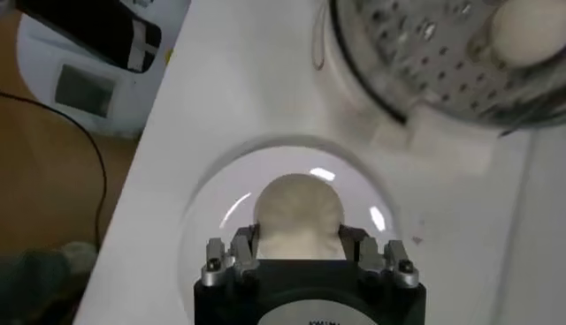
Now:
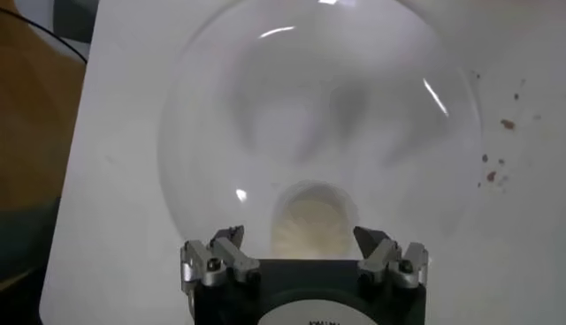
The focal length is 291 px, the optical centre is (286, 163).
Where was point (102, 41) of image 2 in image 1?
[138, 164]
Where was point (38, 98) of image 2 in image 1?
[20, 149]
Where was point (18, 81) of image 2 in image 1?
[2, 132]
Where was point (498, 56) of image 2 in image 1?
[410, 194]
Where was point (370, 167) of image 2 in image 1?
hidden
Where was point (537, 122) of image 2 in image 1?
[434, 239]
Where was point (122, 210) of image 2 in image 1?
[137, 292]
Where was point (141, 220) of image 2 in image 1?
[152, 301]
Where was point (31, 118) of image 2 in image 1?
[8, 168]
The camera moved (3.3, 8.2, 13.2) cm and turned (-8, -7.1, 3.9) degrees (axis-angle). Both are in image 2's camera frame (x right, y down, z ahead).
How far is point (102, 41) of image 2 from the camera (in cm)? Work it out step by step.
In image 1: (138, 164)
Lens distortion: small
Corrected for the turn = (138, 164) rotated by (8, 7.1, -3.9) degrees = (179, 133)
Disparity in y = 133 - 41 = 92 px
Pixels from centre = 133 - 163 = -30 px
Depth = (focal length * move down - pixels from centre * move ahead) / disparity = (291 * 8.2 - (-30) * 13.2) / 92 = (2386.2 - (-396)) / 92 = 2782.2 / 92 = 30.2 cm
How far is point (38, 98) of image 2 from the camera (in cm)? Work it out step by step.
In image 1: (20, 149)
Lens distortion: small
Corrected for the turn = (20, 149) rotated by (8, 7.1, -3.9) degrees = (76, 127)
Disparity in x = 76 - 38 = 38 px
Pixels from centre = 76 - 286 = -210 px
Depth = (focal length * move right - pixels from centre * move ahead) / disparity = (291 * 3.3 - (-210) * 13.2) / 38 = (960.3 - (-2772)) / 38 = 3732.3 / 38 = 98.2 cm
